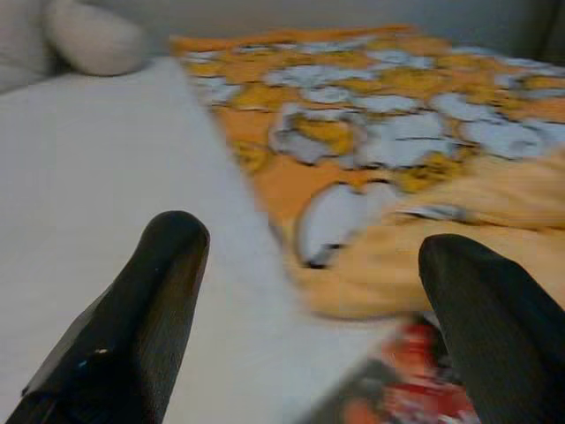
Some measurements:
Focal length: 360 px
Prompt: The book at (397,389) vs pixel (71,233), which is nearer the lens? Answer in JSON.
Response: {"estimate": "book at (397,389)"}

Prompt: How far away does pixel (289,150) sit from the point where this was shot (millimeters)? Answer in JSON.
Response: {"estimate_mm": 482}

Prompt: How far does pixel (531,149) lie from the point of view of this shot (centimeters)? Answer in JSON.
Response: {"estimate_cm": 47.6}

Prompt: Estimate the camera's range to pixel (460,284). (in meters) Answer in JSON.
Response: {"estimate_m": 0.085}

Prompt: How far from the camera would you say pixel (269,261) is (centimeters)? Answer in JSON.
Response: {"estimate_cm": 34.2}

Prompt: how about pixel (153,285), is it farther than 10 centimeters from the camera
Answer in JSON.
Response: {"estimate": false}

